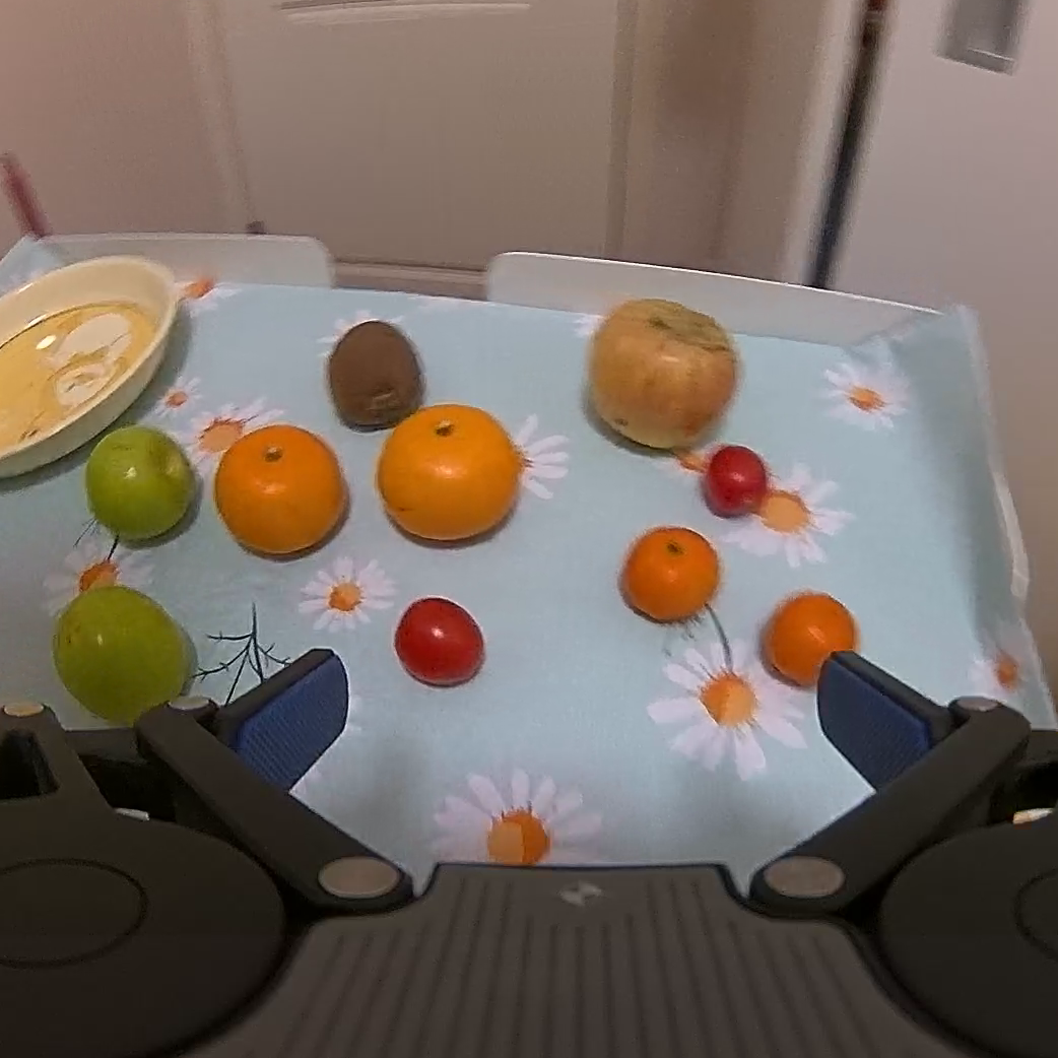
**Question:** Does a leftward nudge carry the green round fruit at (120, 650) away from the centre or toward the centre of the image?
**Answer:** away from the centre

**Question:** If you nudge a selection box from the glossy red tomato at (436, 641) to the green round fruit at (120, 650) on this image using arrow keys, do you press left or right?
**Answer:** left

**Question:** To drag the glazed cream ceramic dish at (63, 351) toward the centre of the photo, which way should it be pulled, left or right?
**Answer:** right

